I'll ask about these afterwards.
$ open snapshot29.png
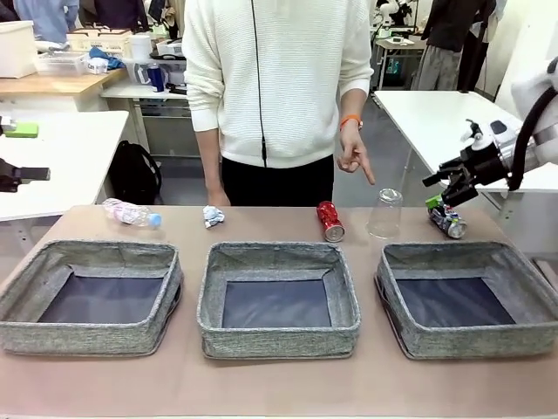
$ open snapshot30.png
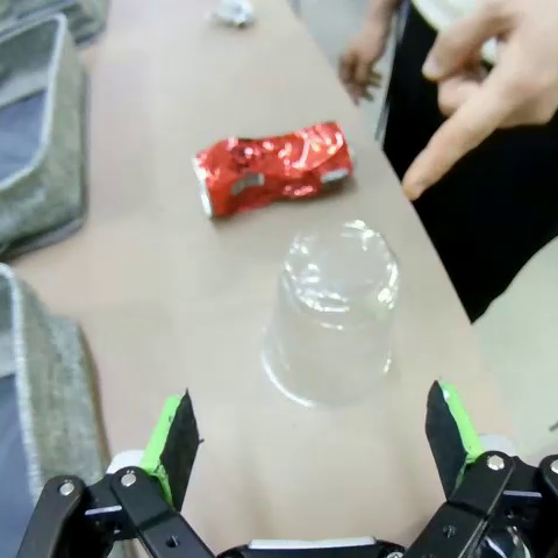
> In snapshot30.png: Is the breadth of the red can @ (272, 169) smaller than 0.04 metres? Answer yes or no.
No.
